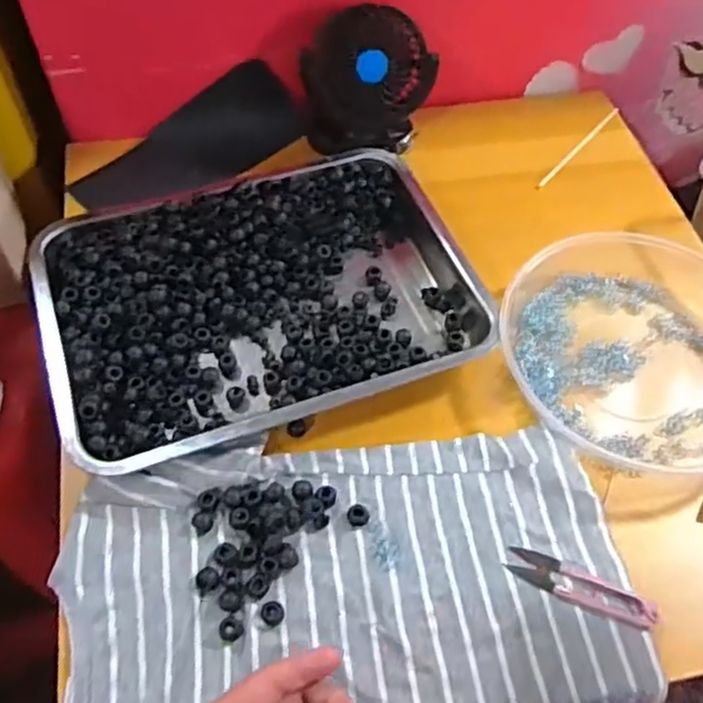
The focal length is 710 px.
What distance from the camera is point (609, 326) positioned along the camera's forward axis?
0.605m

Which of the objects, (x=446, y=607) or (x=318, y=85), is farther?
(x=318, y=85)

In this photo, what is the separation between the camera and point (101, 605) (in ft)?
1.541

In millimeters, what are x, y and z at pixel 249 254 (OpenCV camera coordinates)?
(-89, -84, 614)

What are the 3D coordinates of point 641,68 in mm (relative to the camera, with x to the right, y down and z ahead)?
(331, -324, 808)

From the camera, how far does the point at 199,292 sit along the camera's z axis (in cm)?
59.2

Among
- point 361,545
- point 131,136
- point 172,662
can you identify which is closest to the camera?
point 172,662

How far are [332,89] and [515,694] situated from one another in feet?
1.746

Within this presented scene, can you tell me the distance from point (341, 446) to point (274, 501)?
0.069 metres

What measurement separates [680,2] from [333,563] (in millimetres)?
684

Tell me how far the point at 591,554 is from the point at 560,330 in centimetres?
19.1

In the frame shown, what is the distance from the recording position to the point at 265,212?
0.629 metres

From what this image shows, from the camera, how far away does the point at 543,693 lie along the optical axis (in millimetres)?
453

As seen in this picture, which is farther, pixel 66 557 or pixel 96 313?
pixel 96 313

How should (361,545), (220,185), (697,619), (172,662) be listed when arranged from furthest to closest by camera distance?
(697,619) > (220,185) > (361,545) > (172,662)

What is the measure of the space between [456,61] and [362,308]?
30.4 cm

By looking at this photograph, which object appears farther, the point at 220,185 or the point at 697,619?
the point at 697,619

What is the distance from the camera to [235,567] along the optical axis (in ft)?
1.587

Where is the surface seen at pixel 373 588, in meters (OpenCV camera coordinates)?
(0.015, 0.163, 0.484)

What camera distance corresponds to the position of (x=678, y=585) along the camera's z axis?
1.003m

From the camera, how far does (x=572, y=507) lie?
1.686 ft

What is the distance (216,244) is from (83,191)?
0.197 metres

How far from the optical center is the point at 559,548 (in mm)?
503
